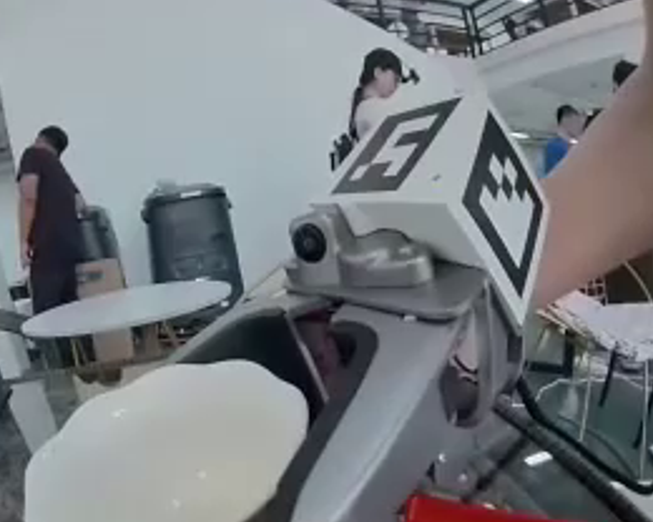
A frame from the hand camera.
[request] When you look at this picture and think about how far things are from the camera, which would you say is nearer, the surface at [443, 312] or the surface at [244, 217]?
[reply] the surface at [443, 312]
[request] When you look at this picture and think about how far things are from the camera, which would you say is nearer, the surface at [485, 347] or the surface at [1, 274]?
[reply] the surface at [485, 347]
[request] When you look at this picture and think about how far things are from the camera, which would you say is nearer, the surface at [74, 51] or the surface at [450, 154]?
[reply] the surface at [450, 154]
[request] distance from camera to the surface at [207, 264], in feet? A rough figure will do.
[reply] 8 ft
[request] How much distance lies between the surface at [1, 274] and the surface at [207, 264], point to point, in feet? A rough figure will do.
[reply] 5 ft
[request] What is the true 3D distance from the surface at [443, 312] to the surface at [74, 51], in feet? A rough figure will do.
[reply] 12 ft
